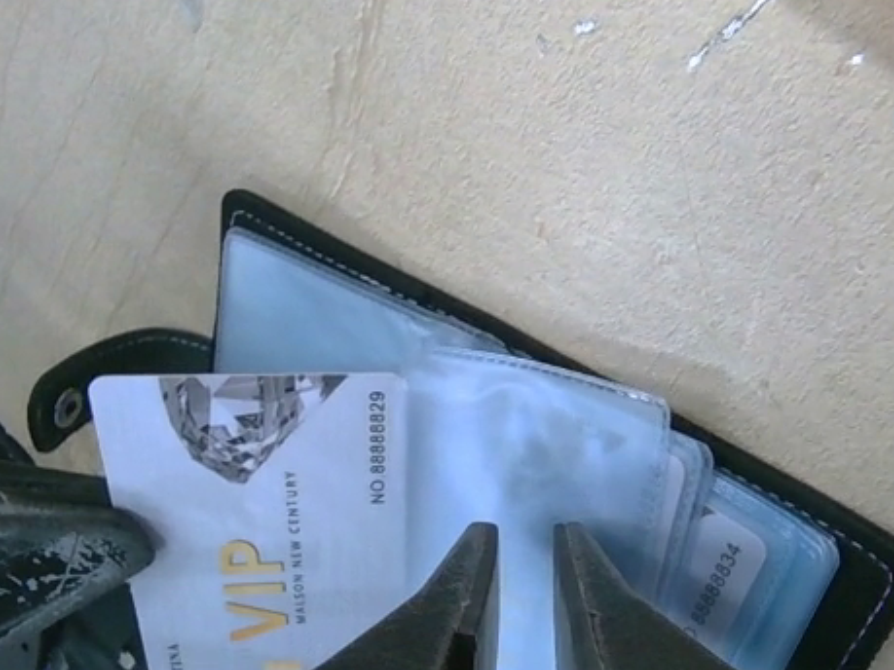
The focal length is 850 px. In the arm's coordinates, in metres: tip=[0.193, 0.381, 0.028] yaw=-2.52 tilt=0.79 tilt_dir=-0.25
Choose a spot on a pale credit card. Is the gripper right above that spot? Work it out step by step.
Pale credit card: pixel (252, 458)
Going straight down, the gripper lands at: (540, 528)
Error right in the image ≈ -0.048 m
Error up in the image ≈ 0.011 m
Image right, in the arm's axes = (cos(yaw), sin(yaw)) = (cos(-2.52), sin(-2.52)) = (-0.813, -0.582)
Image up, in the arm's axes = (-sin(yaw), cos(yaw)) = (0.582, -0.813)
Move = error right × image right + error up × image up = -0.048 × (-0.813, -0.582) + 0.011 × (0.582, -0.813) = (0.045, 0.019) m
Goal = tip + move = (0.193, 0.381) + (0.045, 0.019) = (0.238, 0.400) m
Length of the move = √(0.045² + 0.019²) = 0.049 m
Lined up (within 0.02 m)? 0.049 ≥ 0.02, so no
